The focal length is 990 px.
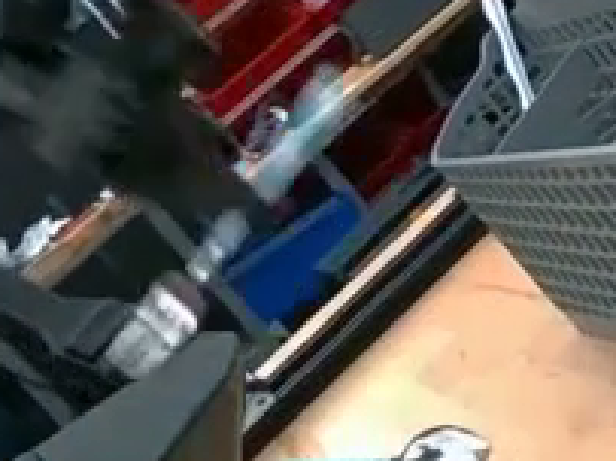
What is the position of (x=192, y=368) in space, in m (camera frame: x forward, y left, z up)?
(0.094, 0.011, -0.013)

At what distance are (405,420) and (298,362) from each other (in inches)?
8.38

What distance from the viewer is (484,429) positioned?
0.546 m

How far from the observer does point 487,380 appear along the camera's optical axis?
1.942 feet

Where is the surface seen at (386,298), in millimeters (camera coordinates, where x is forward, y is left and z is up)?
(803, -65, -55)

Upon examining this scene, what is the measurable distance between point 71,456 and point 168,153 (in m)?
0.494

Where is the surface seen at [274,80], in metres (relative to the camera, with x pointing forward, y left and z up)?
(3.869, 0.126, 0.591)

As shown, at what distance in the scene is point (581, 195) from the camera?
0.410 metres

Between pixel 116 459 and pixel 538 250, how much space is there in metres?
0.456

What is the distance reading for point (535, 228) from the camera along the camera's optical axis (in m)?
0.489

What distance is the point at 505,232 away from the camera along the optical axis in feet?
1.743

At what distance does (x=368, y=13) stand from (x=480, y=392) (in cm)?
289.8

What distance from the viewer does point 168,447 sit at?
0.248ft

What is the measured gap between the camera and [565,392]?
1.697ft

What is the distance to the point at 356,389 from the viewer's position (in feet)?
2.413

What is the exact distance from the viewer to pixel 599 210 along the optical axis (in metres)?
0.406
